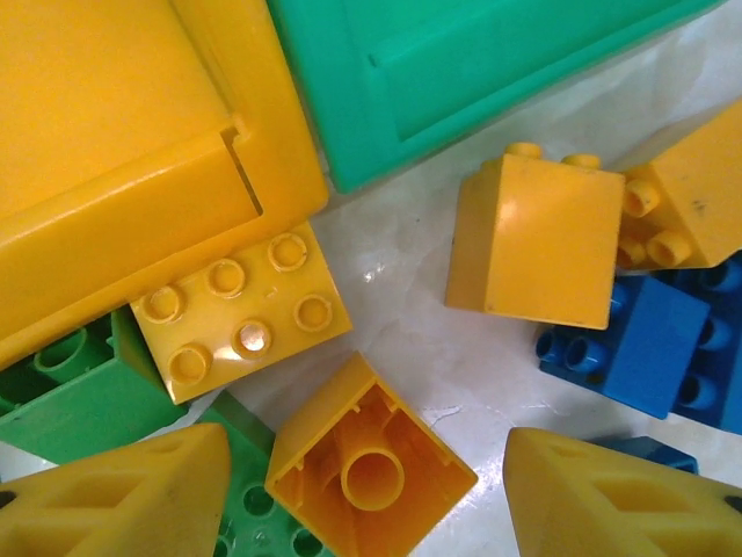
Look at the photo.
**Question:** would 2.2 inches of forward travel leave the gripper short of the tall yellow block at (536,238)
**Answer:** nope

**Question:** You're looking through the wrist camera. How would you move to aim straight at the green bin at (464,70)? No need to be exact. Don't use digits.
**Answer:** one inch to the right / three inches up

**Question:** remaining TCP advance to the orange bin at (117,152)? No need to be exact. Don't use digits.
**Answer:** two inches

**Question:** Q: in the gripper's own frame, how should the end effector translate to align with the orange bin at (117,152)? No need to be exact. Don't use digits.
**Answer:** three inches to the left / two inches up

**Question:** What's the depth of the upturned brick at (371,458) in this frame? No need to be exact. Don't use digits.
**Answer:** four inches

